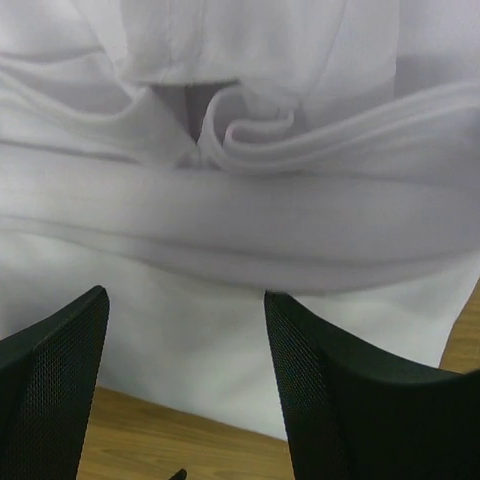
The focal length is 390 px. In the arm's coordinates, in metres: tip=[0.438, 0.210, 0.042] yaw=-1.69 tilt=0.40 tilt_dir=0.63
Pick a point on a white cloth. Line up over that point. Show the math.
White cloth: pixel (391, 209)
Spot straight below the gripper: (191, 278)
Error right in the picture ≈ 0.066 m
Error up in the picture ≈ 0.040 m
Picture right, in the arm's axes = (cos(yaw), sin(yaw)) = (cos(-1.69), sin(-1.69)) = (-0.119, -0.993)
Picture up, in the arm's axes = (-sin(yaw), cos(yaw)) = (0.993, -0.119)
Move = error right · picture right + error up · picture up = 0.066 · (-0.119, -0.993) + 0.040 · (0.993, -0.119) = (0.032, -0.070) m
Target = tip + move = (0.438, 0.210) + (0.032, -0.070) = (0.470, 0.140) m
Distance to move = √(0.032² + (-0.070)²) = 0.077 m
Lined up already (within 0.02 m)? 0.077 ≥ 0.02, so no
